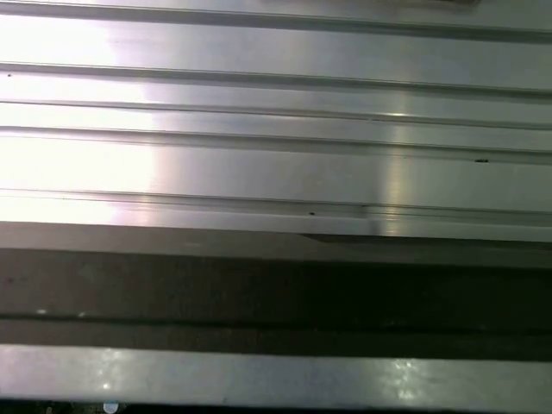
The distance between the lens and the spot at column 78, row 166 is 21.7 cm.
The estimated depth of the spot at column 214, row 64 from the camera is 21.6 cm.
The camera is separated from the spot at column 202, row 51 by 21.7 cm.
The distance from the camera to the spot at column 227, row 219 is 23.0 cm.
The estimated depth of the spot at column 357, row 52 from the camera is 21.7 cm.
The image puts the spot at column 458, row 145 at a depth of 22.1 cm.
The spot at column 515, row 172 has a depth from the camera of 22.6 cm.
